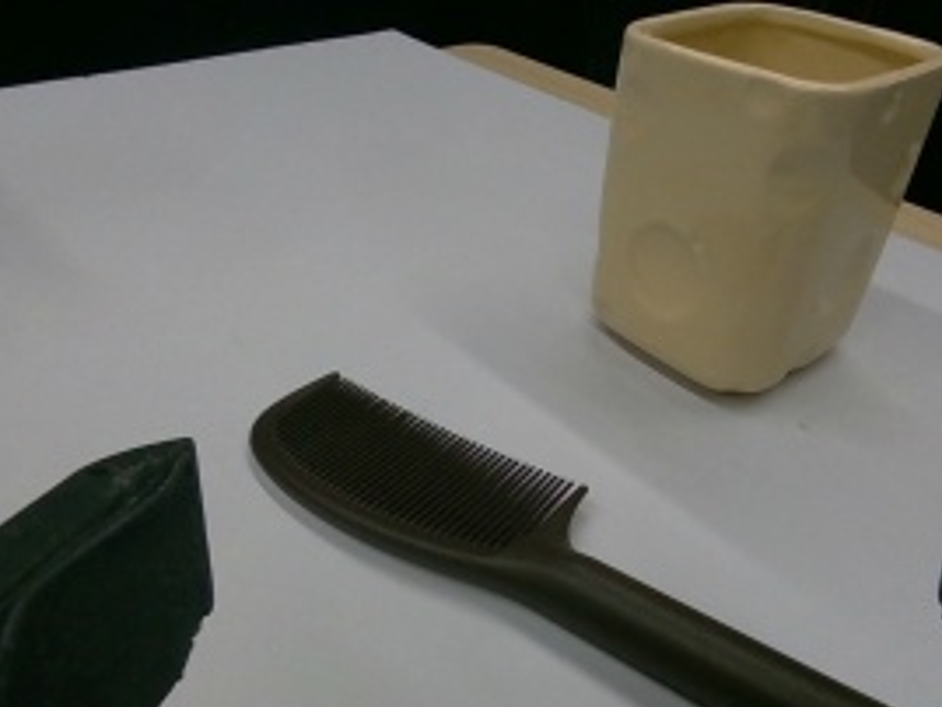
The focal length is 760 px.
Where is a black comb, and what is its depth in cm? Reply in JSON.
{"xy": [463, 509], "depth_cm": 21.5}
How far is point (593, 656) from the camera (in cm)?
19.1
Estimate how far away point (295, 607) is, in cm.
19.8
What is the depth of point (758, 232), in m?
0.22
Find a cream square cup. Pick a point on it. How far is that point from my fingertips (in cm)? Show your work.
Where the fingertips would meet: at (570, 463), depth ≈ 11.2 cm
Cream square cup: at (775, 96), depth ≈ 20.1 cm
Ahead = object depth - fingertip depth = 20.1 - 11.2 = 8.9 cm
Right of the fingertips ≈ 6.2 cm
Down from the fingertips ≈ -9.2 cm
Total distance = √(ahead² + right² + down²) = √(8.9² + 6.2² + (-9.2)²) = 14.2 cm
